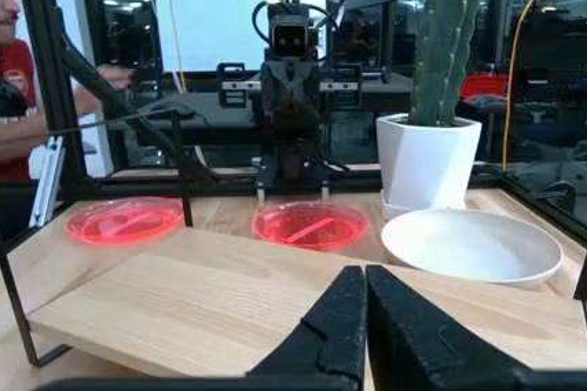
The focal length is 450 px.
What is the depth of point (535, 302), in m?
0.36
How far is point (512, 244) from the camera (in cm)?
56.0
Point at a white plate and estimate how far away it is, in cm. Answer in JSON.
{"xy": [484, 247], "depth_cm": 56.6}
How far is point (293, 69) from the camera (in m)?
0.55
